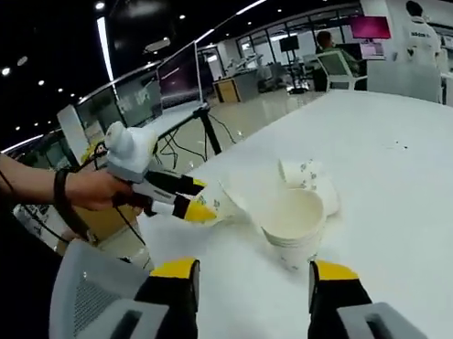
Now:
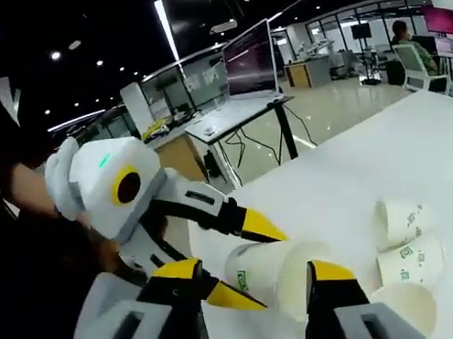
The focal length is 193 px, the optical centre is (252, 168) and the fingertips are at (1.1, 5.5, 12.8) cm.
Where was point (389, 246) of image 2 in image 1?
[289, 187]
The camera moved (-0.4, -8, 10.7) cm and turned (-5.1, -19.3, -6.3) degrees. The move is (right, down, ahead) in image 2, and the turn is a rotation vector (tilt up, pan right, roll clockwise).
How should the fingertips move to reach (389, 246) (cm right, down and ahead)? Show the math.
In image 1: (289, 187)
Lens distortion: too large to triangulate
Depth ≈ 18.6 cm
Right of the camera ≈ 17.5 cm
Down from the camera ≈ 9.9 cm
Offset = (right, down, depth) − fingertips = (17.5, 9.9, 18.6) − (1.1, 5.5, 12.8) = (16.4, 4.4, 5.8) cm
Is that point where the fingertips would close? no
